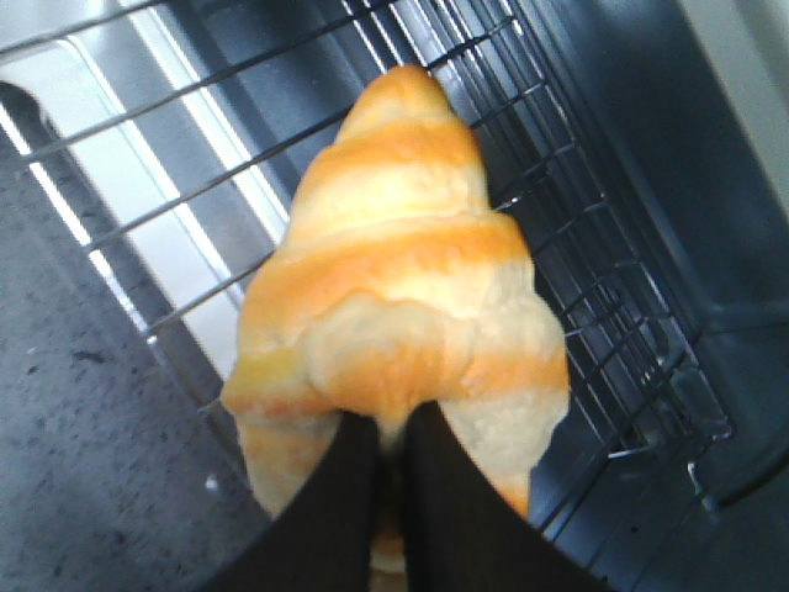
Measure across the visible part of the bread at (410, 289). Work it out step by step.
Physical size ~ 5.8 cm
Edge pixels: (250, 289), (533, 290)
Size in pixels = sqrt((533 - 250)**2 + (290 - 289)**2) = 283 px
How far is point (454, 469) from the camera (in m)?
0.087
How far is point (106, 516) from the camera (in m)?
0.195
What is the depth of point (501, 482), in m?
0.117
